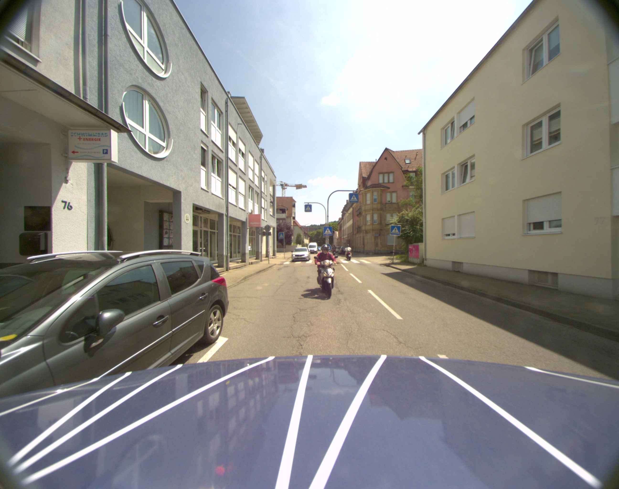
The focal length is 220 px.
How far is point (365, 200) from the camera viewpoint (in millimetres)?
36247

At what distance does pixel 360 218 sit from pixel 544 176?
36444mm

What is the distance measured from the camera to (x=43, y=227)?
4272 millimetres

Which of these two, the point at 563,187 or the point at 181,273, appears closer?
the point at 181,273

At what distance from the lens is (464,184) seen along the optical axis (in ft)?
38.0

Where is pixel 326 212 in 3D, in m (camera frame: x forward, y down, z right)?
(24.63, -3.85, 1.78)

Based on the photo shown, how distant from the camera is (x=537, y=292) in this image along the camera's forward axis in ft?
24.8

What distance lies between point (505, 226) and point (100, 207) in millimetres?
13444

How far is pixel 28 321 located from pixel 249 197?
16.4 metres

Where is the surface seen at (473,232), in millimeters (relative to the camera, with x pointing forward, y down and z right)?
(10758, -714, 8069)

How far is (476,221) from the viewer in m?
10.4

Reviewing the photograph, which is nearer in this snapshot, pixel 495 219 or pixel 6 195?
pixel 6 195

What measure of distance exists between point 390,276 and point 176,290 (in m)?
11.1

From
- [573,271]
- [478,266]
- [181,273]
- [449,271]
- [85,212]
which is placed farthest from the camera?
[449,271]

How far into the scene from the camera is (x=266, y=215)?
77.7ft

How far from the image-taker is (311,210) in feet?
80.7

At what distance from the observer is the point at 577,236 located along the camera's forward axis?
20.6 feet

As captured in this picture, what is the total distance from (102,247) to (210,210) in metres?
5.86

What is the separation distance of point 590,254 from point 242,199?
16.7 meters

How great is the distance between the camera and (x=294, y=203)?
2554 inches

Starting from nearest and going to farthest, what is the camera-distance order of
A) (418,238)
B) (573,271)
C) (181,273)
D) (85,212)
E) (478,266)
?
(181,273) → (85,212) → (573,271) → (478,266) → (418,238)

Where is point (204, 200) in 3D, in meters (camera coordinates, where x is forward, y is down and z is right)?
(10.43, -2.21, -5.11)

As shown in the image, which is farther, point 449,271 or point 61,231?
point 449,271
